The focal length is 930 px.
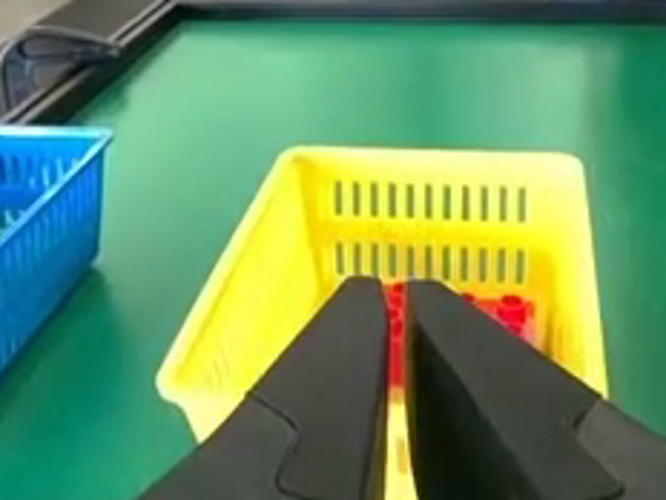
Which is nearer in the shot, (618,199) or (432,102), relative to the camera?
(618,199)

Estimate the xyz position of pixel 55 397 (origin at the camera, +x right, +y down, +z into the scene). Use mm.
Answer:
(-100, 53, 339)

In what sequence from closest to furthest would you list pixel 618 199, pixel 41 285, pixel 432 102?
1. pixel 41 285
2. pixel 618 199
3. pixel 432 102

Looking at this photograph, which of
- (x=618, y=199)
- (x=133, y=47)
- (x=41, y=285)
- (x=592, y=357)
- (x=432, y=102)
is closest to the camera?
(x=592, y=357)

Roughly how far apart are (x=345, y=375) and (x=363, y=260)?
11.91 inches

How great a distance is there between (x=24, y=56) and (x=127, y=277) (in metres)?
0.275

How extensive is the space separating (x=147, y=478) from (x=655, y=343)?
0.187 m

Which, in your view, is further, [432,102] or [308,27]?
[308,27]

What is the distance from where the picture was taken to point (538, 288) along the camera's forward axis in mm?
357

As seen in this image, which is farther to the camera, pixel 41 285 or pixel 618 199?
pixel 618 199

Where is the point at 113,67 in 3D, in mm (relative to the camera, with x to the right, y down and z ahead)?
(-151, -125, 624)

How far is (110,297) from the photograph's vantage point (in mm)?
395

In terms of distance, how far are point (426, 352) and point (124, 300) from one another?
318mm

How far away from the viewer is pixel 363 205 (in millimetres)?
373

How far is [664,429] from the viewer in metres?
0.311

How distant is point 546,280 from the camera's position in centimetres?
35.2

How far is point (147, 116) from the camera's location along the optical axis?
1.858 ft

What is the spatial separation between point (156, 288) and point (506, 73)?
30.2cm

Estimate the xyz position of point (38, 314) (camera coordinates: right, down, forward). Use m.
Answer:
(-0.116, 0.025, 0.368)

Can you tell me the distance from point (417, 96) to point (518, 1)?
16.0 cm

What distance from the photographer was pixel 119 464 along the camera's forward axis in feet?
1.013

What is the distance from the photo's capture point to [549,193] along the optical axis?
0.353 meters

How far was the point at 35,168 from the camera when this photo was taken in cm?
41.3
